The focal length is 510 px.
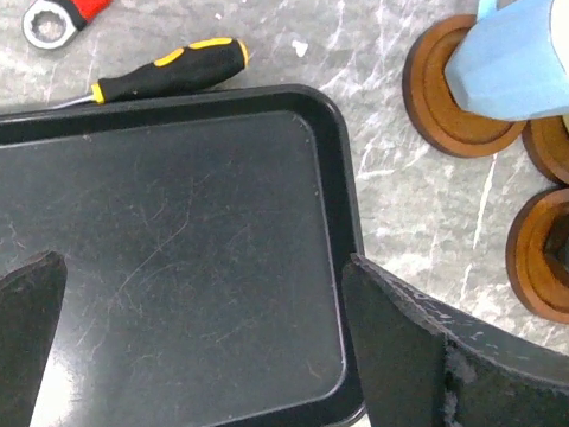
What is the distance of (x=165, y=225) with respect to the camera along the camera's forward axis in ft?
1.125

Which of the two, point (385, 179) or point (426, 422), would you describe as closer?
point (426, 422)

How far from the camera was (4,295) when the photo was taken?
3.99 inches

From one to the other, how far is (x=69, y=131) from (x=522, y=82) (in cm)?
28.3

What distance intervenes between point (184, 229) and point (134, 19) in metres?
0.147

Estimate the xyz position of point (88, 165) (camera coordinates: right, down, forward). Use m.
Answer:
(-0.130, -0.032, 0.326)

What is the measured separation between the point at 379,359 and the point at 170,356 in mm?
256

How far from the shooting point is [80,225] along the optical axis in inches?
12.77

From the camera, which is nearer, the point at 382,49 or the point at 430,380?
the point at 430,380

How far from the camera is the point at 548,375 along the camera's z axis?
7.1cm

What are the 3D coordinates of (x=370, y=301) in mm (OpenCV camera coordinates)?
(20, 21, 125)

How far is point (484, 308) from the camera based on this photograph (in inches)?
16.85

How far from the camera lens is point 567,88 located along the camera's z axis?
0.306 metres

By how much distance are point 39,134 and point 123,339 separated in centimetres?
14.6

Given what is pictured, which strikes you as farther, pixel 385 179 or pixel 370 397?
pixel 385 179

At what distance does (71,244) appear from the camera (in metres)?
0.323

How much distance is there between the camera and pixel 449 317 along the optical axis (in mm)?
100

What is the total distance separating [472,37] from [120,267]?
0.937 ft

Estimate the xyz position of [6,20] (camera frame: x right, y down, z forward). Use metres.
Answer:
(-0.180, -0.125, 0.307)

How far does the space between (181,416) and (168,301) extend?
8.0cm

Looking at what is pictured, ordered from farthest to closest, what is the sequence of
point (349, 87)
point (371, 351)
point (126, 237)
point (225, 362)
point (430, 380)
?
point (349, 87), point (225, 362), point (126, 237), point (371, 351), point (430, 380)

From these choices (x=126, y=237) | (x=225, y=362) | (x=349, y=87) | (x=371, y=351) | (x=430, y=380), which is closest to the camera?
(x=430, y=380)

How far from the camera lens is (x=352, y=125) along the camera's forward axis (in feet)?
1.275
